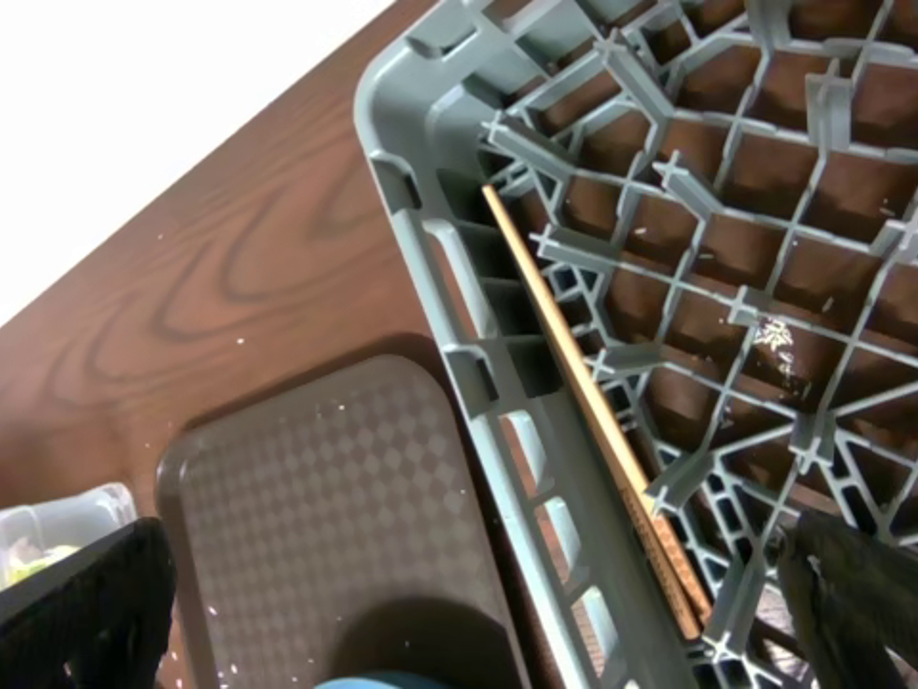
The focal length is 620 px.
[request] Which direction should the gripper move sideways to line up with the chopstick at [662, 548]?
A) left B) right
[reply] B
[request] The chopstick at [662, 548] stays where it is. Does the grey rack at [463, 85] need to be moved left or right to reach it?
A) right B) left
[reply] A
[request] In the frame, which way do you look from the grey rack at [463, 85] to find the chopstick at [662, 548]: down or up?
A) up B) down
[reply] B
